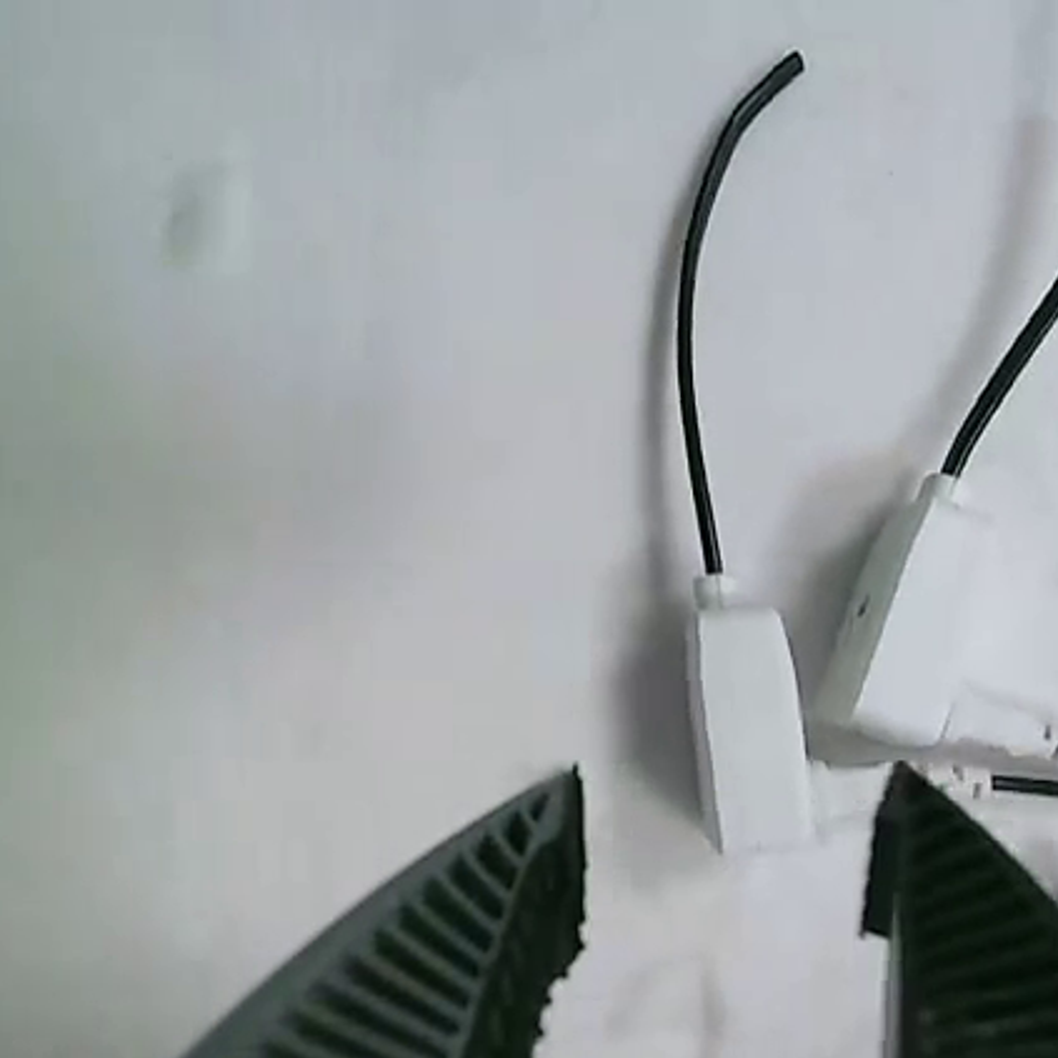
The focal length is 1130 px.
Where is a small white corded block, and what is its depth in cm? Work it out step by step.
Location: (751, 726)
Edge pixels: (735, 602), (763, 851)
Span in the image = sqrt((763 - 735)**2 + (851 - 602)**2) = 251 px
Real span ~ 4.9 cm
Depth = focal length * real span / span in the image = 1130 * 4.9 / 251 = 22.1 cm
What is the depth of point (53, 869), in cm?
24.3
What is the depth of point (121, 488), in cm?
25.0
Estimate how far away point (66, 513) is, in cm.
24.9
